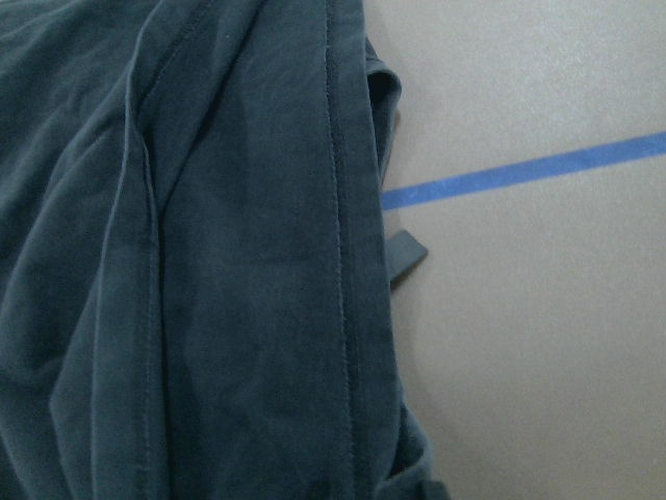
**How far is the point at <476, 104> located from the point at <501, 188>?
(1) 0.210m (2) 0.099m (3) 0.022m (4) 0.046m**
(4) 0.046m

**Which of the point at <501, 188> and the point at <384, 449> is at the front, depth-wise?
(1) the point at <501, 188> (2) the point at <384, 449>**
(2) the point at <384, 449>

**How far off is the point at <604, 232> from the point at <40, 476>?
(1) 0.268m (2) 0.479m (3) 0.855m**
(1) 0.268m

**Range to the point at <40, 476>?
(1) 0.218m (2) 0.126m (3) 0.378m**
(1) 0.218m

**How much further from the camera does the point at <476, 104> appear to be than the point at <606, 196>?
(1) 0.032m (2) 0.066m**
(1) 0.032m

**Along the viewing direction, how far away is the point at <604, 232>?
(1) 0.840m (2) 0.195m (3) 0.405m (4) 0.094m**
(2) 0.195m

**What distance separates the point at <575, 197> from the camera?
(1) 0.122m (2) 0.203m**
(2) 0.203m

